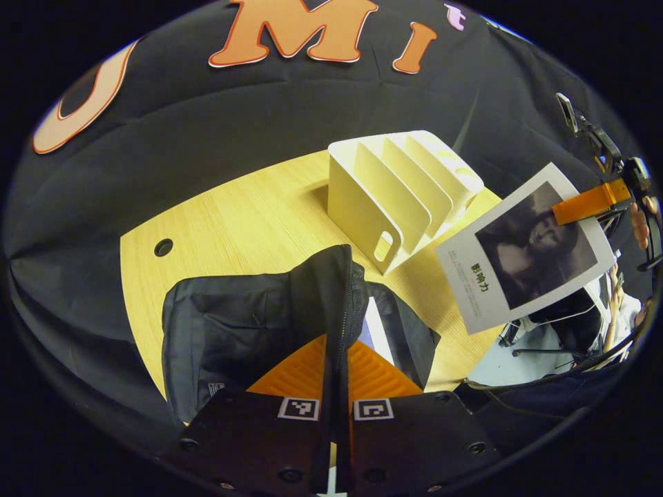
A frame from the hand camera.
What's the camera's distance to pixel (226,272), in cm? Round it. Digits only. 42
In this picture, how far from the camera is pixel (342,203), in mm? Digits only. 450
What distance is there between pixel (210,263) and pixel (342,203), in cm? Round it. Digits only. 32
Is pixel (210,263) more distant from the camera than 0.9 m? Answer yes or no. no
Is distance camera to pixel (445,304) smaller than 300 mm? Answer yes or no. no
